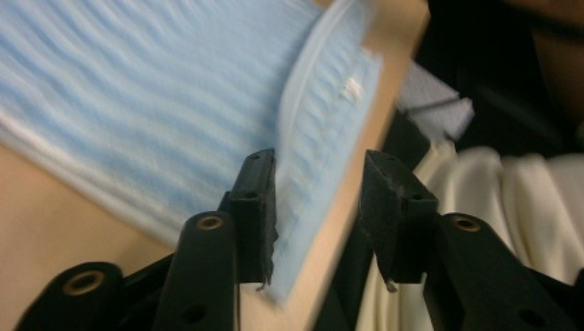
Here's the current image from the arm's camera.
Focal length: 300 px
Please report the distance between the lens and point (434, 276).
7.2 centimetres

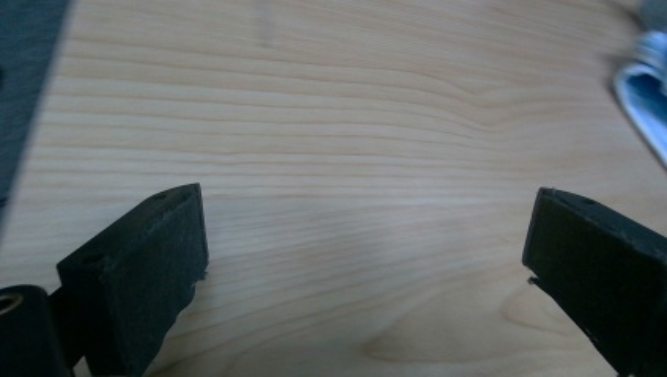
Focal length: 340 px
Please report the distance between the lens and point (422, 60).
20.3 centimetres

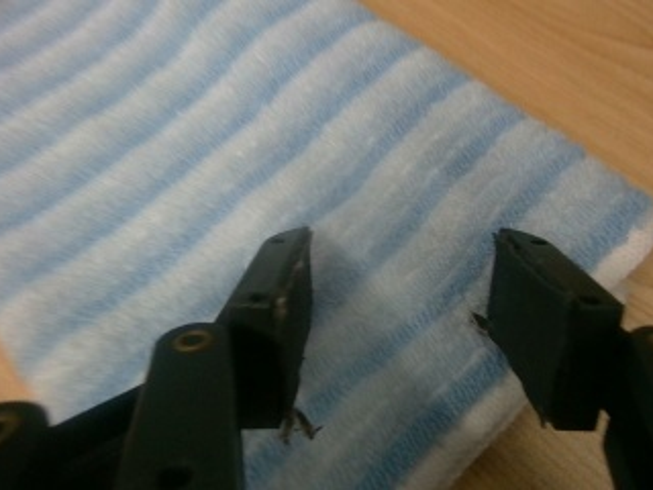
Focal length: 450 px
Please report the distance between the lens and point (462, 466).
8.6 centimetres

